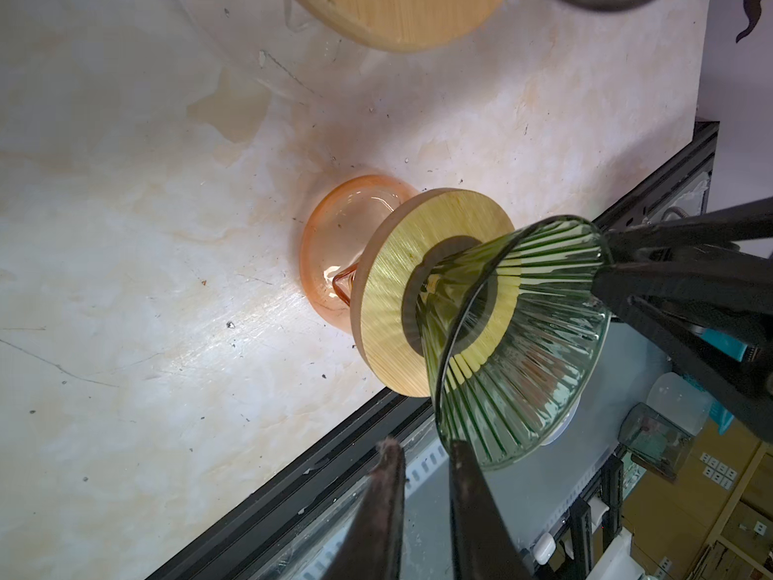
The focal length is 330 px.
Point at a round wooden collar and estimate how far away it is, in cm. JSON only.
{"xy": [446, 220], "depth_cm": 15.0}
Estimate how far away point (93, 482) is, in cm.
18.8
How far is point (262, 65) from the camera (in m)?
0.177
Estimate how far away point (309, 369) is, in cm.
24.4
